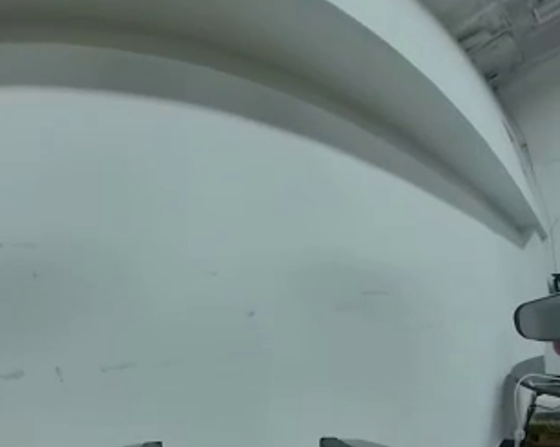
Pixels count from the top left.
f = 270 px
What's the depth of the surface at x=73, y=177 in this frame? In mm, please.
Roughly 264 millimeters.
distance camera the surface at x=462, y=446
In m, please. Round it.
It's about 0.53 meters away.
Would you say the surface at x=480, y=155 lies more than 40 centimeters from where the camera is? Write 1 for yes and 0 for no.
1
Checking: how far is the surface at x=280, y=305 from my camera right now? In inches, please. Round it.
Estimated at 14 inches.
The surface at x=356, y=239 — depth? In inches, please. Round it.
It's 19 inches away.
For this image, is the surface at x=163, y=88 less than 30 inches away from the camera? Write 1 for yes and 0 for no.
1
